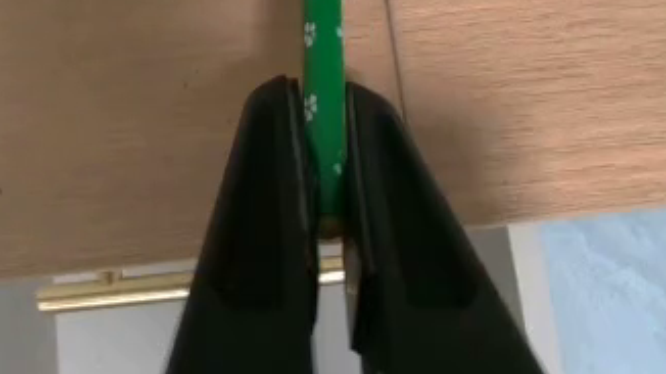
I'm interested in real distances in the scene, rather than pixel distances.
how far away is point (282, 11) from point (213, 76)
1.9 centimetres
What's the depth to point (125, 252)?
12.2 centimetres
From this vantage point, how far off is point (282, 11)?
13.1 centimetres
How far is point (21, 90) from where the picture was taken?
12.4 centimetres
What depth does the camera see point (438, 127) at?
13.1 centimetres
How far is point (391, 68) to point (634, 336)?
85.2 centimetres
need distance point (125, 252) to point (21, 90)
3.8 centimetres
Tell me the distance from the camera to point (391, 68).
13.1 centimetres
